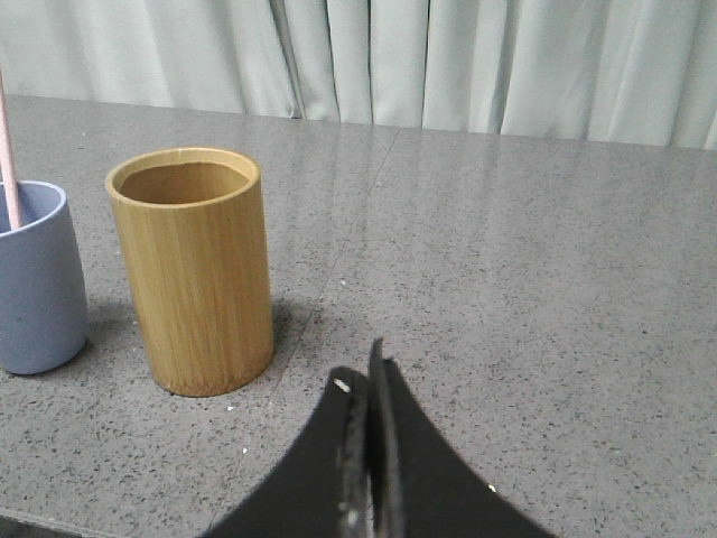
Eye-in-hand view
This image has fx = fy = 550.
Need depth of the surface at (x=170, y=214) from the camera.
(A) 27.4 cm
(B) 51.2 cm
=> A
Need depth of the surface at (x=133, y=239) from the camera.
(A) 28.6 cm
(B) 18.0 cm
=> A
Need depth of the surface at (x=660, y=26) from the camera.
(A) 19.7 cm
(B) 35.7 cm
(C) 64.6 cm
(D) 10.9 cm
=> C
Need depth of the surface at (x=623, y=397) from the camera.
(A) 16.4 cm
(B) 33.9 cm
=> B
